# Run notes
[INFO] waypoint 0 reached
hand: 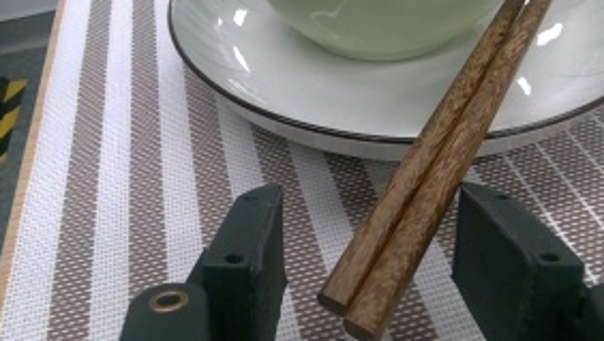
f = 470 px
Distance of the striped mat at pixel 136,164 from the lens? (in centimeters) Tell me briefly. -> It's roughly 17.1 cm from the lens.
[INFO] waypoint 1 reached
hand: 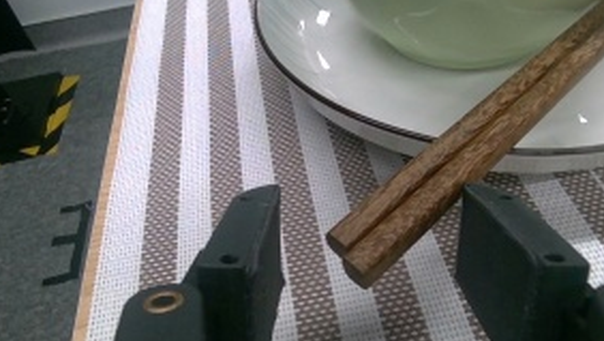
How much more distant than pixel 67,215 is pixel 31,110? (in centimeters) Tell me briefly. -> 27.0 cm, approximately.
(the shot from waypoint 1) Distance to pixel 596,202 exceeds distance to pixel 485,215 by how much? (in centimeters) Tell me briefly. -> Pixel 596,202 is 5.5 cm farther back.
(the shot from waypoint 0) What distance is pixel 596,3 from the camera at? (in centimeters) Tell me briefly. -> 18.0 cm or so.
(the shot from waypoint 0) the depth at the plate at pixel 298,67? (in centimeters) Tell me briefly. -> It's about 18.6 cm away.
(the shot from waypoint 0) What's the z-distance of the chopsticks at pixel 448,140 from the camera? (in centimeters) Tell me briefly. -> The camera is 9.8 cm from the chopsticks at pixel 448,140.
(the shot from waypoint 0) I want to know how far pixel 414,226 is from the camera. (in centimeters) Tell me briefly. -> It's roughly 8.6 cm from the lens.
